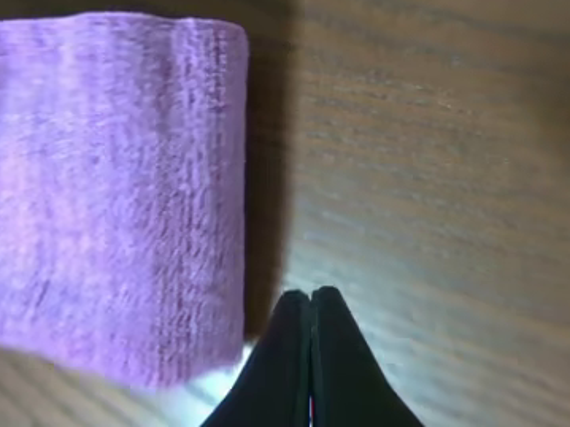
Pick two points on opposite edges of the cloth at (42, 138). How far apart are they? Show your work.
Real span ≈ 11.6 cm
Endpoints: (39, 353), (45, 19)
Span in the image = √((45 - 39)² + (353 - 19)²) = 334 px
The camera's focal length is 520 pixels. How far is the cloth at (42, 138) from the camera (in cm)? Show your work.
Depth = focal length × real span / span in the image = 520 × 11.6 / 334 = 18.1 cm
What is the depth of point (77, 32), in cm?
16.8
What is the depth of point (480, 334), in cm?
15.7
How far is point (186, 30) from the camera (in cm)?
16.0
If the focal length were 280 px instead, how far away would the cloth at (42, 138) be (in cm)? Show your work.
Depth = focal length × real span / span in the image = 280 × 11.6 / 334 = 9.7 cm
